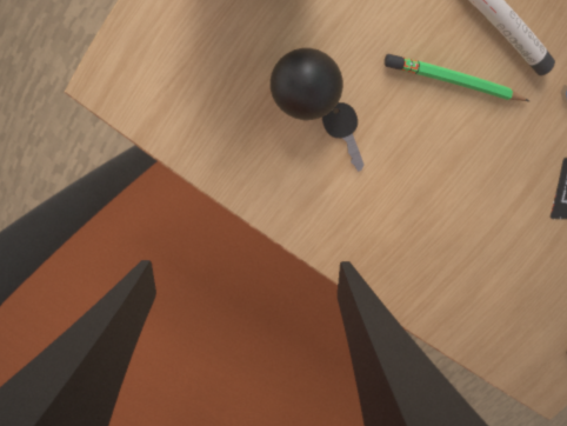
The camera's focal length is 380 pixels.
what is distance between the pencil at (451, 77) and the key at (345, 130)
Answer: approximately 81 millimeters
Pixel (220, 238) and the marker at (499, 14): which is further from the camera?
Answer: pixel (220, 238)
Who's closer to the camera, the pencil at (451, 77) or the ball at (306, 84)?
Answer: the ball
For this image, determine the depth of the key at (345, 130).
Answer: approximately 241 millimeters
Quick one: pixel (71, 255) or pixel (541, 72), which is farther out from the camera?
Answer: pixel (71, 255)
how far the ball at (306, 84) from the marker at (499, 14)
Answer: approximately 145 millimeters
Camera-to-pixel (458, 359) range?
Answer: approximately 324 millimeters
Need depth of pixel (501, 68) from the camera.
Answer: approximately 229 millimeters
